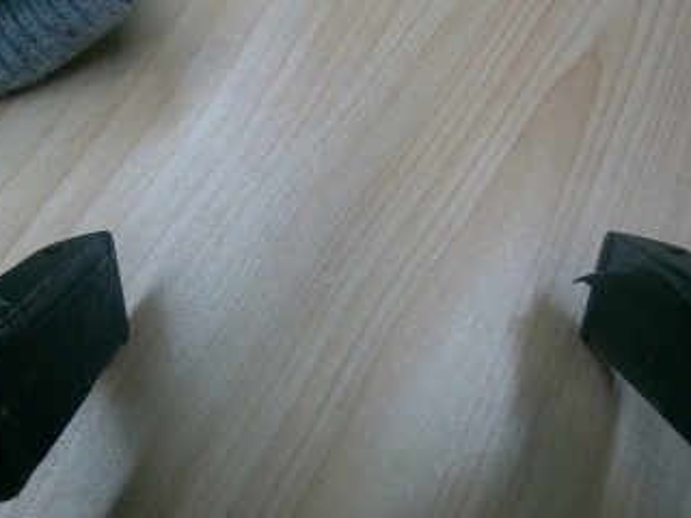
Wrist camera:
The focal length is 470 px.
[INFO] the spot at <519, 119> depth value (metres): 0.119
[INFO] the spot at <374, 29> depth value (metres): 0.128
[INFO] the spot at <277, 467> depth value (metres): 0.084
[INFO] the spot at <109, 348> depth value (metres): 0.080
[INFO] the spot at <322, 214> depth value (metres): 0.105
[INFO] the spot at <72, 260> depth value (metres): 0.068
